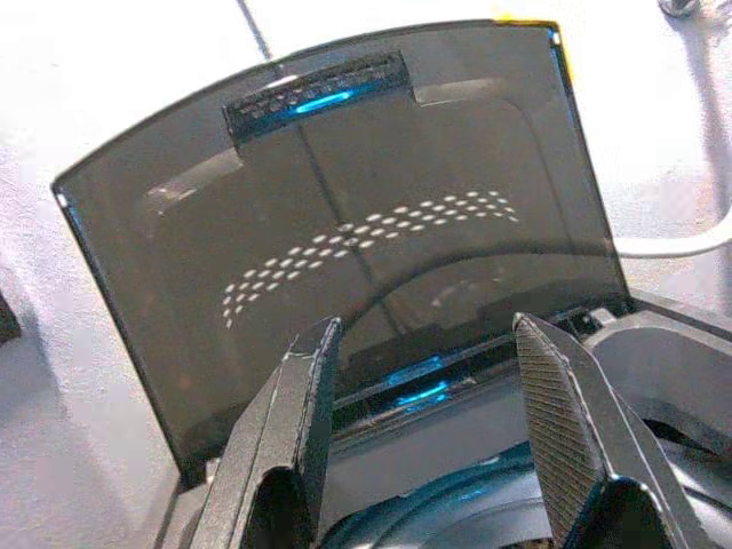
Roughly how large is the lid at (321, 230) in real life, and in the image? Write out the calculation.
True size: about 40.8 cm
Edge pixels: (116, 317), (577, 123)
Apparent size = sqrt((577 - 116)^2 + (317 - 123)^2) = 500 px
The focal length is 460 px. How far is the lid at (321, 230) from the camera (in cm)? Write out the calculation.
Depth = focal length * true size / apparent size = 460 * 40.8 / 500 = 37.5 cm
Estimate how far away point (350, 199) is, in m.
0.369
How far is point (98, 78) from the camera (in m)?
0.456
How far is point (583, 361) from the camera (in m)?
0.083
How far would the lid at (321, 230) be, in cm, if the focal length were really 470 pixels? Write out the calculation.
Depth = focal length * true size / apparent size = 470 * 40.8 / 500 = 38.4 cm
